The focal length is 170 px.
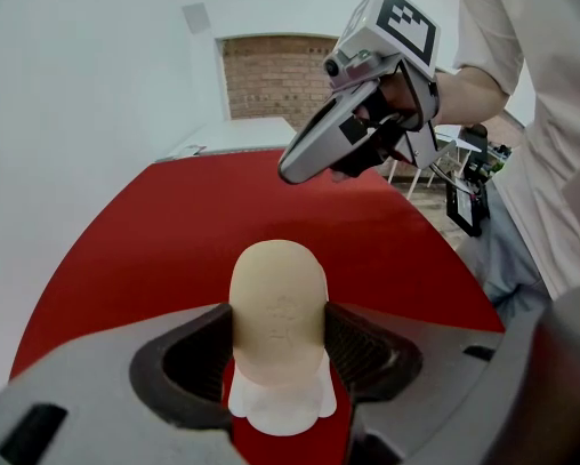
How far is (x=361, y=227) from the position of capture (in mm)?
297

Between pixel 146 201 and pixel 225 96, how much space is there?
136.2 cm

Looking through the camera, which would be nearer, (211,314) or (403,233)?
(211,314)

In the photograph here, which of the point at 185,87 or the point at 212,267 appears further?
the point at 185,87

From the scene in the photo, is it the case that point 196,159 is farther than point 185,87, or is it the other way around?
point 185,87

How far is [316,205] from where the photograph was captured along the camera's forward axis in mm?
344

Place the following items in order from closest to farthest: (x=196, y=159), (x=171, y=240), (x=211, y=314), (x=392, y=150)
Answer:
(x=211, y=314), (x=392, y=150), (x=171, y=240), (x=196, y=159)

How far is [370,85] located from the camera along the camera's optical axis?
0.101 meters

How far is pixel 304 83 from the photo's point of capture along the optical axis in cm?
123.7

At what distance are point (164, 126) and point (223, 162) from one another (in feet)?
1.481

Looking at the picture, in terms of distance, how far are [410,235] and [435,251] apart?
53mm

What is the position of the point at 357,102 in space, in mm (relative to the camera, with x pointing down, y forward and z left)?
(-96, 105, -52)

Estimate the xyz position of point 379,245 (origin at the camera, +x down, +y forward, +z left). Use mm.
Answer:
(22, 268, -147)

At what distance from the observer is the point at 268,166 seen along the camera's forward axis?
0.487 meters

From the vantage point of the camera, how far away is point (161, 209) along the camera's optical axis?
321 mm

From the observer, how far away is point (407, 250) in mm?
260

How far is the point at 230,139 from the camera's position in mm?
714

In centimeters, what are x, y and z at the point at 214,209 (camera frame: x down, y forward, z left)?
(-4.5, 32.6, 15.3)

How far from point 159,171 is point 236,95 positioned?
1245mm

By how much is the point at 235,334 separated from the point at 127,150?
677mm

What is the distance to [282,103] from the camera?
4.378 ft

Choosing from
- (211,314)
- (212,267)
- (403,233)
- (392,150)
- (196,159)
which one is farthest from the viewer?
(196,159)

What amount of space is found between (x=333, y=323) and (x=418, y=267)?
23.2 cm
